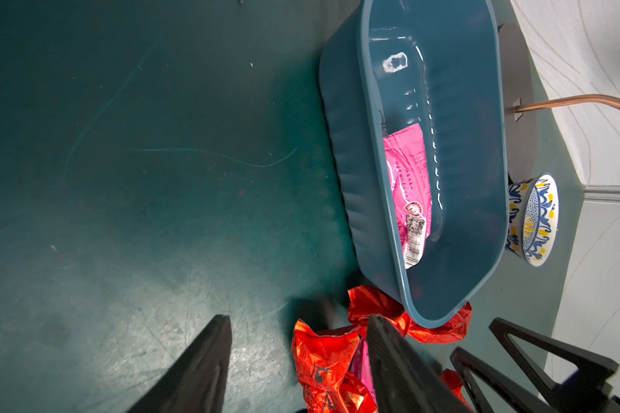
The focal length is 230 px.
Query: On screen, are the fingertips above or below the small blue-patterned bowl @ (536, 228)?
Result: below
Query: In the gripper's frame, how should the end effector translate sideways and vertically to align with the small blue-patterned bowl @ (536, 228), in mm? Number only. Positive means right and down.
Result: (353, 105)
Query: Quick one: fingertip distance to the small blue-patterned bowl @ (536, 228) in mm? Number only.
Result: 434
